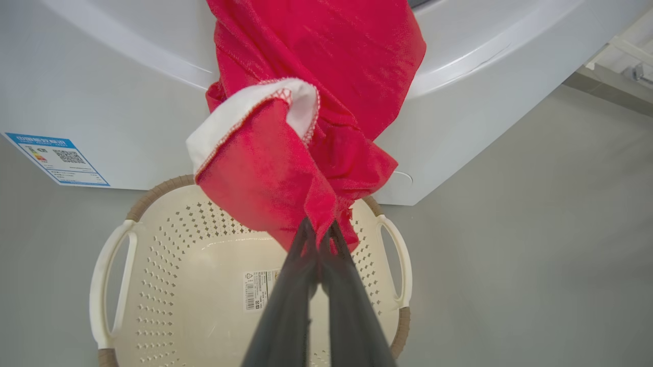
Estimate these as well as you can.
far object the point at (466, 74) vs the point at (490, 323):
the point at (490, 323)
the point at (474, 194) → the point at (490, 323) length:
0.270 m
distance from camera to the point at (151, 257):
0.279 m
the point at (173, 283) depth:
0.327 m
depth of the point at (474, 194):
0.574 m
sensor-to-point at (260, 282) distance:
0.369 m
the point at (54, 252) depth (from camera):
0.320 m
